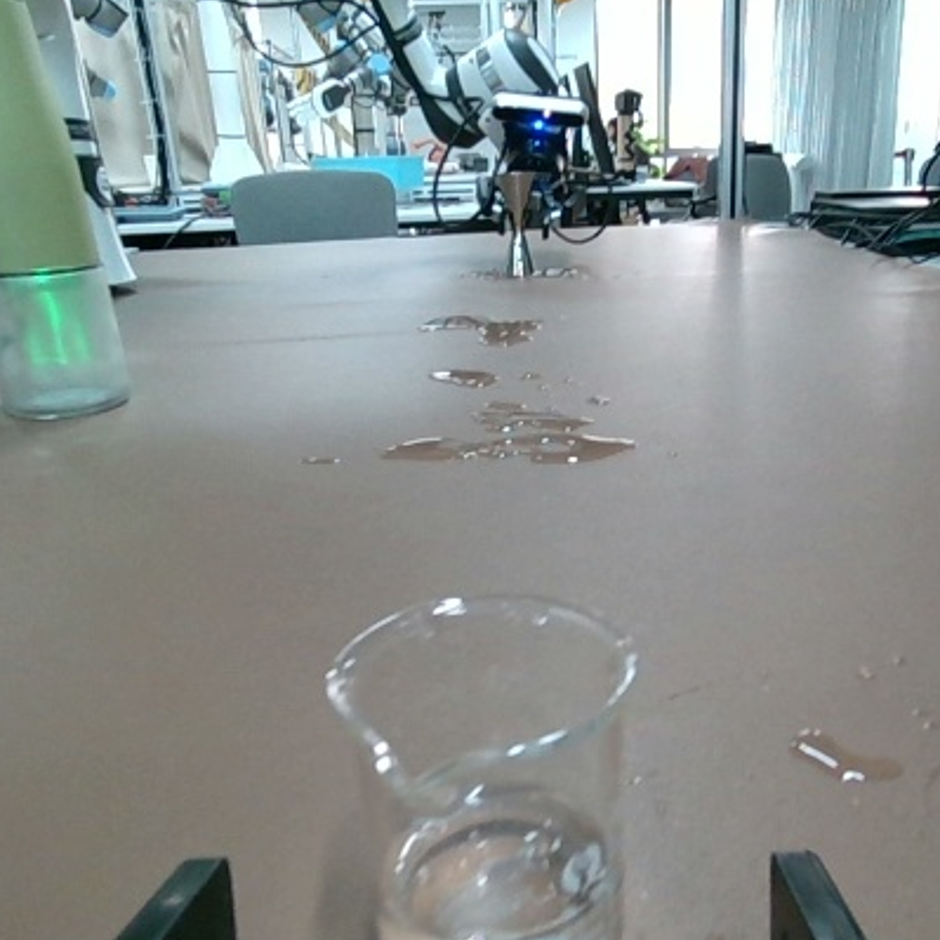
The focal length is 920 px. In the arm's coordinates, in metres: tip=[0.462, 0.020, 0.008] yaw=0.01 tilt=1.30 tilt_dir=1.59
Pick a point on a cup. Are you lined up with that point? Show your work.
Cup: at (479, 705)
Spot straight below the gripper: (506, 865)
Gap right in the image ≈ -0.005 m
Gap up in the image ≈ 0.015 m
Image right, in the arm's axes = (cos(yaw), sin(yaw)) = (cos(0.01), sin(0.01)) = (1.000, 0.010)
Image up, in the arm's axes = (-sin(yaw), cos(yaw)) = (-0.010, 1.000)
Move = gap right × image right + gap up × image up = -0.005 × (1.000, 0.010) + 0.015 × (-0.010, 1.000) = (-0.005, 0.015) m
New position = tip + move = (0.462, 0.020) + (-0.005, 0.015) = (0.457, 0.035) m
Length of the move = √((-0.005)² + 0.015²) = 0.016 m
Lined up (within 0.02 m)? 0.016 < 0.02, so yes
